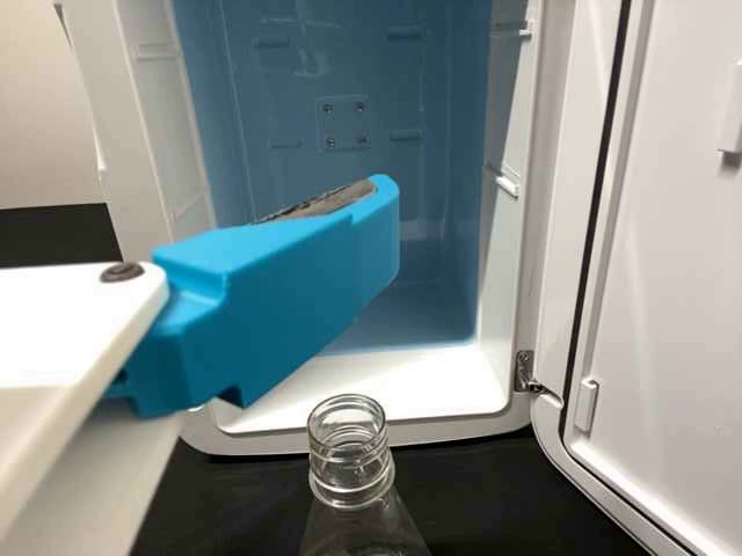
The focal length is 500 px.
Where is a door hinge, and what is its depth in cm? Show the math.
Location: (526, 382)
Edges: (529, 350), (529, 390)
Span in pixels = 390 - 350 = 40 px
Real span ~ 2.7 cm
Distance from the camera = focal length * real span / span in pixels = 500 * 2.7 / 40 = 33.8 cm
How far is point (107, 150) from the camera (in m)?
0.265
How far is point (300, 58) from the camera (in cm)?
38.3
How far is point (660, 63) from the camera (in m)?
0.215
